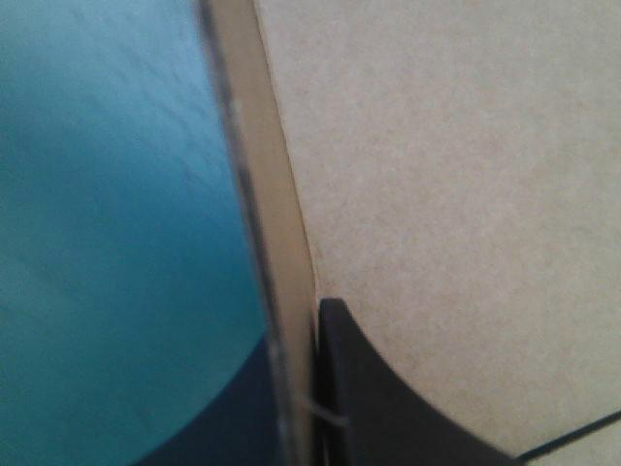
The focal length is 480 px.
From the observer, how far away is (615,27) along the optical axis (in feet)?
0.723

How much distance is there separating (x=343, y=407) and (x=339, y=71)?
0.180m

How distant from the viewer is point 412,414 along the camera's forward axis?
0.229ft

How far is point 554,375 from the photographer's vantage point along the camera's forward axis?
22.2 centimetres

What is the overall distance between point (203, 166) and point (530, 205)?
0.503 feet

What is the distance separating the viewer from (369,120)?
0.226 m

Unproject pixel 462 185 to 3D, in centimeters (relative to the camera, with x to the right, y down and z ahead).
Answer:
(7.2, -1.1, 22.4)

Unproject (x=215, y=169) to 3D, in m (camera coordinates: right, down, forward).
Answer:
(-0.043, -0.019, 0.229)

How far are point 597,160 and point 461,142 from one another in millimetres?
61

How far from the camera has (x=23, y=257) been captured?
0.234 m

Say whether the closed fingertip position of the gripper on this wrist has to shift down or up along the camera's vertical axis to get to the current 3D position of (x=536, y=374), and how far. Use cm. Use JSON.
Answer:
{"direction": "down", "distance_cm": 4.4}

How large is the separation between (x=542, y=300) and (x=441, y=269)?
48mm

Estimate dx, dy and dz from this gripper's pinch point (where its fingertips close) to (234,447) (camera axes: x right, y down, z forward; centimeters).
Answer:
(-1.1, -0.1, -5.8)

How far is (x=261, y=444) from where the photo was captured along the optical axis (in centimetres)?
6.3

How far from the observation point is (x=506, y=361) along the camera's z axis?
223 millimetres

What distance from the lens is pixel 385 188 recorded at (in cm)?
22.6

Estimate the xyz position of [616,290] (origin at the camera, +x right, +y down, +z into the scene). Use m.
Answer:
(0.141, 0.037, 0.220)

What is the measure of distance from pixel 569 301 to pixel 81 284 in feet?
0.750

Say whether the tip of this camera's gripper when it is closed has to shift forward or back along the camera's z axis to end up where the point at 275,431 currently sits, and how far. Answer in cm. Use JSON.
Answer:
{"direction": "back", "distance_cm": 5.4}

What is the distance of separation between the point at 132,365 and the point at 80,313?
0.117ft

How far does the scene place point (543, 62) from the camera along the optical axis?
22.2cm

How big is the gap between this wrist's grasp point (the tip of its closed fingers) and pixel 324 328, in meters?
0.021
